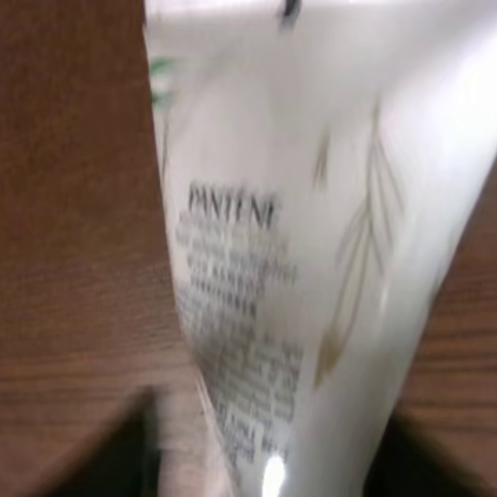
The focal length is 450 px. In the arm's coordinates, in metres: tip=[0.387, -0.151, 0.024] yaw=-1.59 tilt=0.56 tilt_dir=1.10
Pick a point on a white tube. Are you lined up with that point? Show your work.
White tube: at (333, 116)
Where the gripper would land: (311, 356)
Gap right in the picture ≈ 0.007 m
Gap up in the picture ≈ 0.060 m
Picture right, in the arm's axes = (cos(yaw), sin(yaw)) = (cos(-1.59), sin(-1.59)) = (-0.019, -1.000)
Picture up, in the arm's axes = (-sin(yaw), cos(yaw)) = (1.000, -0.019)
Move = gap right × picture right + gap up × picture up = 0.007 × (-0.019, -1.000) + 0.060 × (1.000, -0.019) = (0.060, -0.008) m
New position = tip + move = (0.387, -0.151) + (0.060, -0.008) = (0.447, -0.159) m
Distance to move = √(0.060² + (-0.008)²) = 0.061 m
Lined up (within 0.02 m)? 0.061 ≥ 0.02, so no
